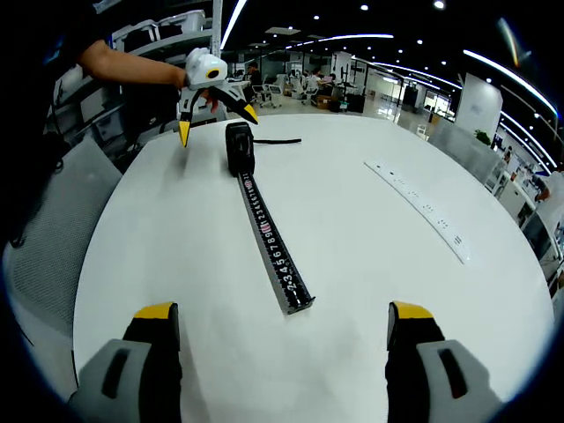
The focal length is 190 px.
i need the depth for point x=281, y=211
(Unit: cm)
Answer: Around 25.3 cm.
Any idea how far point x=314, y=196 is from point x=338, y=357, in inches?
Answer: It comes to 8.6 in.
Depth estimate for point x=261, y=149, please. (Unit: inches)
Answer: The depth is 15.7 in.
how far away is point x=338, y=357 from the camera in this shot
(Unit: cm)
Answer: Estimated at 12.6 cm.
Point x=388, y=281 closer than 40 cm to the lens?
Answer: yep
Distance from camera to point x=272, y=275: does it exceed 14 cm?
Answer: yep
